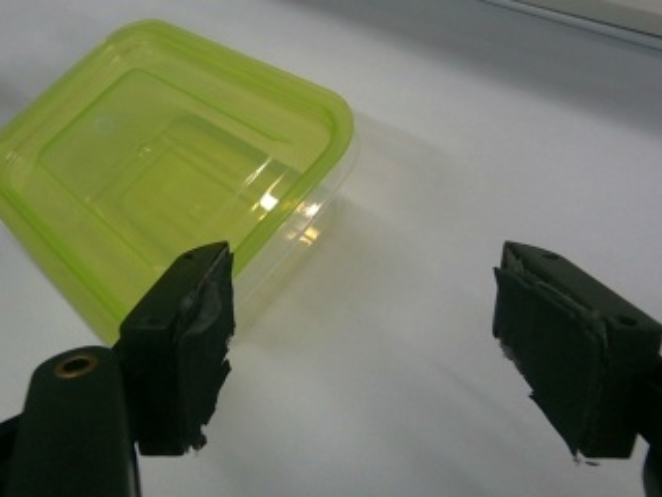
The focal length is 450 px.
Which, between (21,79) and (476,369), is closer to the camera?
(476,369)

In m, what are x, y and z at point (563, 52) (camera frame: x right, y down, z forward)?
(0.108, -0.091, 0.208)

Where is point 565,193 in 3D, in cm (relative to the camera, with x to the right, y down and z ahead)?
(9.2, -2.1, 17.6)

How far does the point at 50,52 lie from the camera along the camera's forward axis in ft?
1.03

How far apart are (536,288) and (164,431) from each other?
0.228 feet

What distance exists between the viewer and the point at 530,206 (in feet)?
0.58

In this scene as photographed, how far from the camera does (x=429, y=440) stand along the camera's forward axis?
148 mm

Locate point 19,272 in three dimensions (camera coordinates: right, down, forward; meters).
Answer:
(-0.158, 0.012, 0.225)

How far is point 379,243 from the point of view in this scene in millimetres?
186

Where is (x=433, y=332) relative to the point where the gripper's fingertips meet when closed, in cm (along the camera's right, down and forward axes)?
(3.0, 2.4, 5.2)

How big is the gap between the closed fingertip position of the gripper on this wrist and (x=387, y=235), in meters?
0.08

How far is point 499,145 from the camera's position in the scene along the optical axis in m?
0.19

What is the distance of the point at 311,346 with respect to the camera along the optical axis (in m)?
0.17

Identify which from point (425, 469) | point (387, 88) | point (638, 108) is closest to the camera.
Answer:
point (425, 469)

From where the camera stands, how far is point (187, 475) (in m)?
0.16

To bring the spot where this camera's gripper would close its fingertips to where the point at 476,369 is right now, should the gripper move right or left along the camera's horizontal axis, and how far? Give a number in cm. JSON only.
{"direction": "right", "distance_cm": 4.2}

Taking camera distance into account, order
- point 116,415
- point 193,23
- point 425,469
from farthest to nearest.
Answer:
point 193,23 > point 425,469 > point 116,415

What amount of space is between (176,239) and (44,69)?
0.659ft

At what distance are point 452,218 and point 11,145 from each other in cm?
19.3

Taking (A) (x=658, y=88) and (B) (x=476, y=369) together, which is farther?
(A) (x=658, y=88)

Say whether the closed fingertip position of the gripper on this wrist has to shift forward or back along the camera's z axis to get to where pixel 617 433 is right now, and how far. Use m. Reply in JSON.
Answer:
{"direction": "back", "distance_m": 0.042}

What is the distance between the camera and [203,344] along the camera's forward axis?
7.9 cm

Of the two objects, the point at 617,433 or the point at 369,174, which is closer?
the point at 617,433

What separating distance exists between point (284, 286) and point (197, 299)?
0.11 meters

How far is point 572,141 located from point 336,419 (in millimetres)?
146

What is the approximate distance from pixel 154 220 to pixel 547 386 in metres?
0.18

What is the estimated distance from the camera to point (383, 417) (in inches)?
6.10
